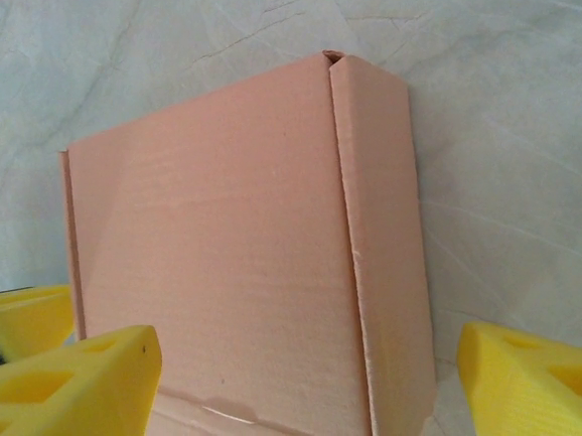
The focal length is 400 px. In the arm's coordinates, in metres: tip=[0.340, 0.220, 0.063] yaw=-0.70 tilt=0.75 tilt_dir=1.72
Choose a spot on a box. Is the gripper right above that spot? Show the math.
Box: pixel (244, 219)
Spot straight below the gripper: (325, 335)
Gap right in the image ≈ -0.027 m
Gap up in the image ≈ 0.029 m
Image right, in the arm's axes = (cos(yaw), sin(yaw)) = (cos(-0.70), sin(-0.70)) = (0.765, -0.644)
Image up, in the arm's axes = (-sin(yaw), cos(yaw)) = (0.644, 0.765)
Move = gap right × image right + gap up × image up = -0.027 × (0.765, -0.644) + 0.029 × (0.644, 0.765) = (-0.002, 0.040) m
Target = tip + move = (0.340, 0.220) + (-0.002, 0.040) = (0.338, 0.260) m
Distance to move = √((-0.002)² + 0.040²) = 0.040 m
Lined up (within 0.02 m)? 0.040 ≥ 0.02, so no
